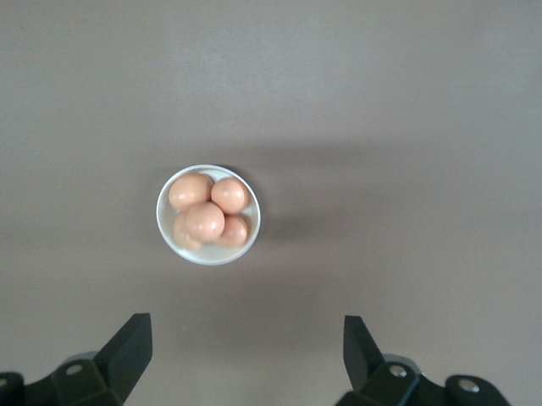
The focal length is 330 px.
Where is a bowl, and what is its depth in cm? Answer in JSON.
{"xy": [212, 254], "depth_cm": 39.7}
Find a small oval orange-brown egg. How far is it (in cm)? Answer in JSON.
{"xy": [190, 189], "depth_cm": 36.7}
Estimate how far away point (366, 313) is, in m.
0.46
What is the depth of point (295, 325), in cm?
47.0
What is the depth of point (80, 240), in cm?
43.5
